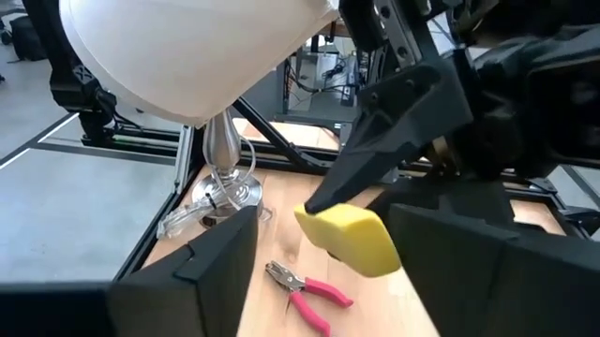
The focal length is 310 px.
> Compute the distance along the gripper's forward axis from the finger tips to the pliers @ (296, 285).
26.2 centimeters
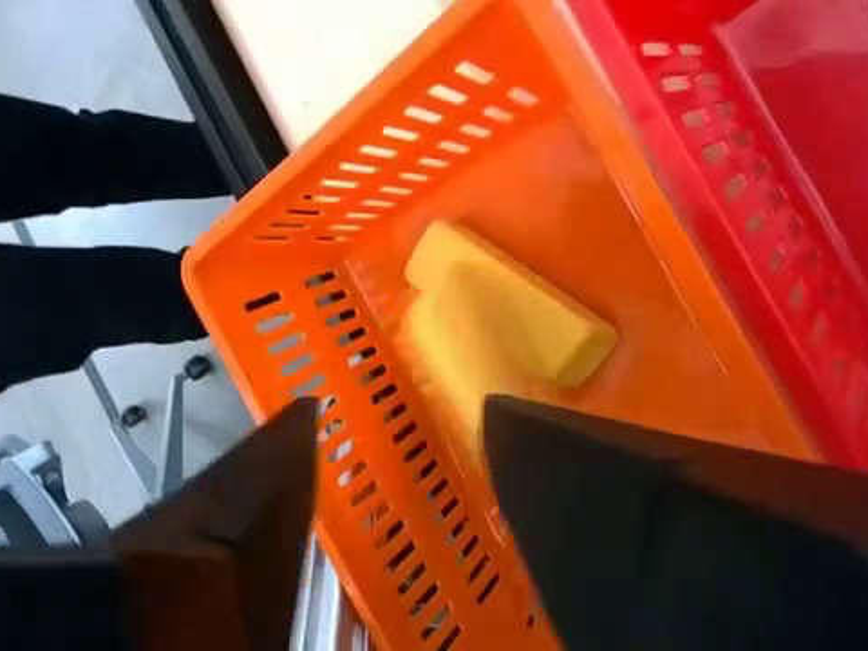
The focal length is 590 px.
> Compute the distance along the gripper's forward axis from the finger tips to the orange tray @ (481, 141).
6.7 centimeters
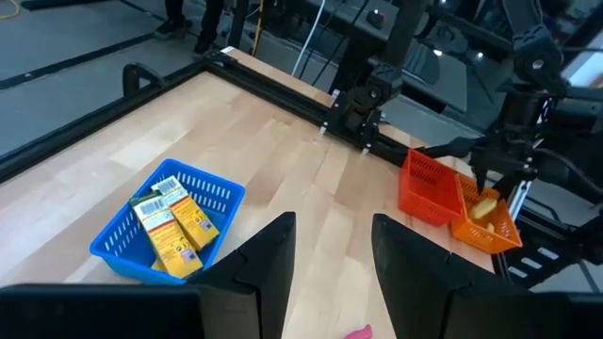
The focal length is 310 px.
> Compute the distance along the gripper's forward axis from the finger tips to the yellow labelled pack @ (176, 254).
18.7 centimeters
